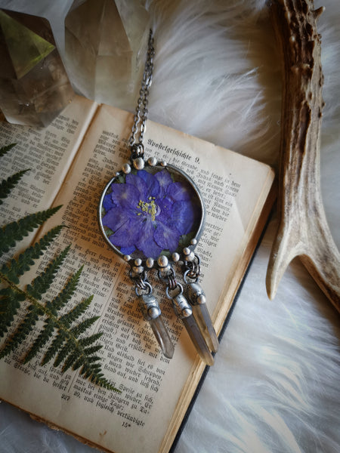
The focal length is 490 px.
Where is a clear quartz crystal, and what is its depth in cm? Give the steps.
Position in the image: (198, 340)
Opposite edges: (187, 318), (211, 365)
Apparent size = √((211 - 187)² + (365 - 318)²) = 53 px
Actual size ≈ 2.2 cm
Depth = focal length · actual size / apparent size = 490 · 2.2 / 53 = 20.3 cm
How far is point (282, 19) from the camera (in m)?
0.212
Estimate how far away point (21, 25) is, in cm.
20.0
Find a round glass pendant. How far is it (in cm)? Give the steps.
Position in the image: (151, 213)
Opposite edges: (105, 187), (198, 238)
Apparent size = √((198 - 105)² + (238 - 187)²) = 106 px
Actual size ≈ 4.5 cm
Depth = focal length · actual size / apparent size = 490 · 4.5 / 106 = 20.8 cm
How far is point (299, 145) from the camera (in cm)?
20.9
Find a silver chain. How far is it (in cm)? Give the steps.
Position in the image: (143, 103)
Opposite edges: (134, 156), (152, 31)
Apparent size = √((152 - 134)² + (156 - 31)²) = 126 px
Actual size ≈ 5.7 cm
Depth = focal length · actual size / apparent size = 490 · 5.7 / 126 = 22.2 cm
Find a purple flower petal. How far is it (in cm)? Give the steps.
Position in the image: (148, 240)
Opposite edges: (146, 217), (151, 257)
Apparent size = √((151 - 146)² + (257 - 217)²) = 40 px
Actual size ≈ 1.7 cm
Depth = focal length · actual size / apparent size = 490 · 1.7 / 40 = 20.8 cm
